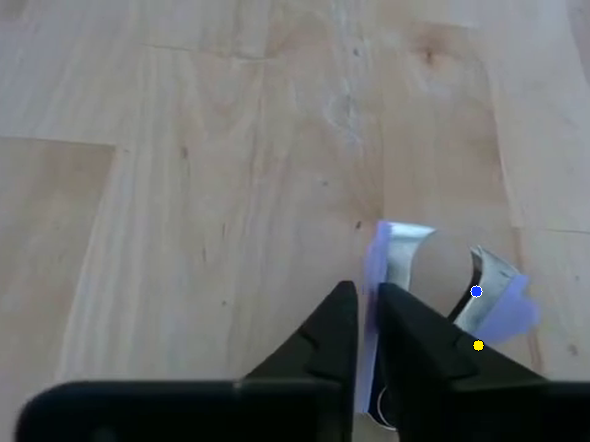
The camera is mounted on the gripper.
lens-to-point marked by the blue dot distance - 0.125 m
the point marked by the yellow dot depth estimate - 0.067 m
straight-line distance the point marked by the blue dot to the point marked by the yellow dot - 0.064 m
